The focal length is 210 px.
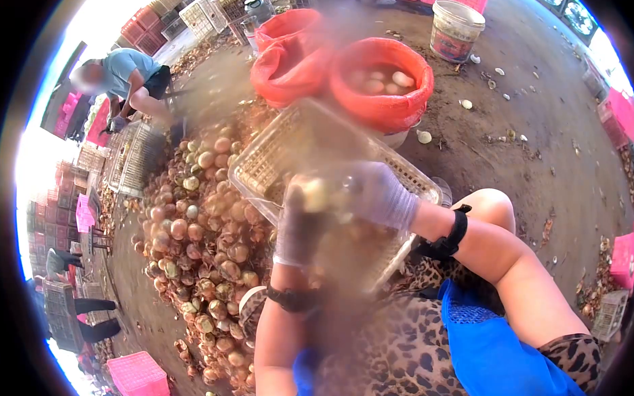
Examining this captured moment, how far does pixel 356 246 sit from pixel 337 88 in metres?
0.486

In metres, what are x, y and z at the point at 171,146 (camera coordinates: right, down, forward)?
(-0.996, -0.357, 1.134)

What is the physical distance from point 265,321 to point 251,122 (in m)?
0.887

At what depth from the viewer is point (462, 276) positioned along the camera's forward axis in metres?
0.299

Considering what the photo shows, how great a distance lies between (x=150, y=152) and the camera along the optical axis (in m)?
1.111

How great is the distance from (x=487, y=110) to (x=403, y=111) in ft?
2.524

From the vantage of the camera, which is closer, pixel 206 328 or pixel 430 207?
pixel 430 207

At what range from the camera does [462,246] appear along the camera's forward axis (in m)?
0.241

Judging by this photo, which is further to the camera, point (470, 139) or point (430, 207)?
point (470, 139)

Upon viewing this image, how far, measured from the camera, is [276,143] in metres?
0.680

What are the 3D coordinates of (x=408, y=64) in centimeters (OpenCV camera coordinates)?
(29.1, -45.3, 54.2)

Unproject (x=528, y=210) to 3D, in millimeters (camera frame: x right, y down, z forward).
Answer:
(990, 44, 594)

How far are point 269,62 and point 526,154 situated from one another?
51.73 inches

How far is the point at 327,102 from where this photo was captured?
1.935ft

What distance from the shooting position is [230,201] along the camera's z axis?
865mm

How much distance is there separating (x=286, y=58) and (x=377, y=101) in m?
0.412

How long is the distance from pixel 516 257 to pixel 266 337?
0.410 m

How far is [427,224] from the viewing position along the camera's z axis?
0.838 ft

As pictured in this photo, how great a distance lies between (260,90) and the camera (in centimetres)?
59.4

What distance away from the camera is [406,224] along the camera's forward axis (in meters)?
0.263
